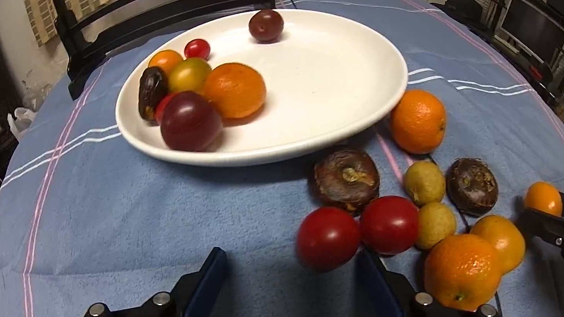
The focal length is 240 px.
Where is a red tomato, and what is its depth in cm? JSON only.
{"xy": [329, 236], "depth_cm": 10.2}
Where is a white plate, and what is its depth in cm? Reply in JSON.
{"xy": [334, 77], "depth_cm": 19.6}
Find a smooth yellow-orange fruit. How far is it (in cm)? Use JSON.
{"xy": [495, 229], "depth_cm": 9.2}
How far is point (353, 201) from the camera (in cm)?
12.1
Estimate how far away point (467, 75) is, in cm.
23.0
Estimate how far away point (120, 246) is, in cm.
12.1
